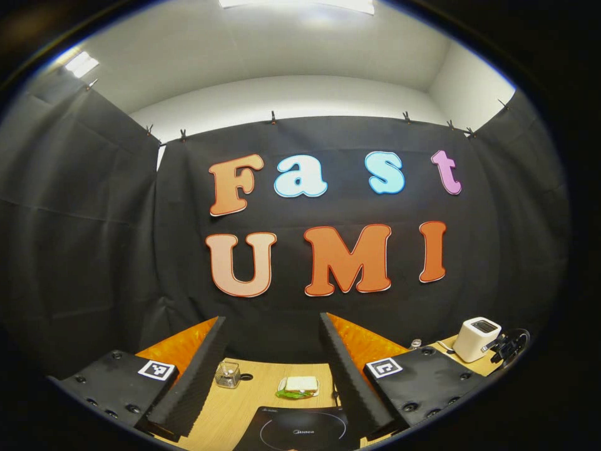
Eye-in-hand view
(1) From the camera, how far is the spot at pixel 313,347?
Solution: 66.1cm.
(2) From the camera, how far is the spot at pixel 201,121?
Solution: 142.0cm.
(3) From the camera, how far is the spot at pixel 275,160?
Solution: 73.4cm.
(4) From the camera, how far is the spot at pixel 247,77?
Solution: 150.4cm.
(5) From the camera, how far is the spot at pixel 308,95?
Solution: 147.1cm.
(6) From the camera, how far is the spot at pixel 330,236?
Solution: 67.9cm.
